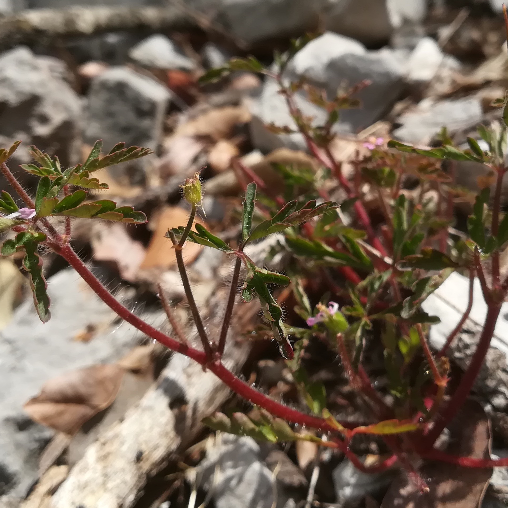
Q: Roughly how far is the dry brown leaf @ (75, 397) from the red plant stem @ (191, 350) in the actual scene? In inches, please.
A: 2.4 inches
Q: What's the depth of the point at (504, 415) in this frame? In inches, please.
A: 5.2 inches
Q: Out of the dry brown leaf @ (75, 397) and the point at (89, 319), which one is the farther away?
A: The point at (89, 319)
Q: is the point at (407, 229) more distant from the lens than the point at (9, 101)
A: No
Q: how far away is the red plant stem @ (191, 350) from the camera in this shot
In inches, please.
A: 4.5 inches
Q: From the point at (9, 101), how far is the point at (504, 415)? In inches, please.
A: 6.7 inches
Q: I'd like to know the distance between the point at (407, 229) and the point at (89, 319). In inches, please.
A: 4.0 inches
